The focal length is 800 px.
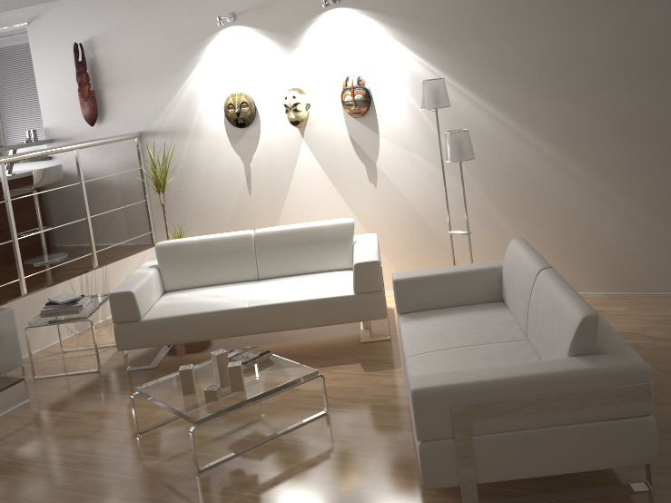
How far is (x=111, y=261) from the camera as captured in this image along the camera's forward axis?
6883 millimetres

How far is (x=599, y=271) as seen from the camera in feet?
18.6

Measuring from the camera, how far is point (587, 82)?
534 cm

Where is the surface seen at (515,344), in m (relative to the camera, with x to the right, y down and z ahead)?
(0.86, 0.44, 3.86)

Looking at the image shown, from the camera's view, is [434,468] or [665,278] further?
[665,278]

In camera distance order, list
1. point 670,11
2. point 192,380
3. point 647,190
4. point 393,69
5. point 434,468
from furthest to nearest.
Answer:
point 393,69, point 647,190, point 670,11, point 192,380, point 434,468

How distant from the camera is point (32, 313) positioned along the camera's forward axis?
6.15 metres

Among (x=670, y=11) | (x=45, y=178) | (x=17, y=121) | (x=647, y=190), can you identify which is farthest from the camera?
(x=17, y=121)

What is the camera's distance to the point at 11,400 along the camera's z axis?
5.08m

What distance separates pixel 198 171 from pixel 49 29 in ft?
6.80

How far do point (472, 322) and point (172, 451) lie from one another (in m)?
1.67

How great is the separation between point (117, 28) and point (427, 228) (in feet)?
11.0

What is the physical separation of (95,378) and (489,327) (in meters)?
2.75

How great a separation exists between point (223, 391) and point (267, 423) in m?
0.33

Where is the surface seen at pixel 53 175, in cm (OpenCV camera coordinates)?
(-254, -68, 716)

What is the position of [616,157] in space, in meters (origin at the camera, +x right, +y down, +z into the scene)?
(1.93, -0.64, 5.40)

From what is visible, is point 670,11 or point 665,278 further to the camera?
point 665,278

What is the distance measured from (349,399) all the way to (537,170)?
226 cm

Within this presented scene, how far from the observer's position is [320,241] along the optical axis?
18.8 ft

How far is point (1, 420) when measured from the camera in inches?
194

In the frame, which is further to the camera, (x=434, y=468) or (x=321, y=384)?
(x=321, y=384)

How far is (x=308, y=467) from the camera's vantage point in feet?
12.6

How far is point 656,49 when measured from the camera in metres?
5.09
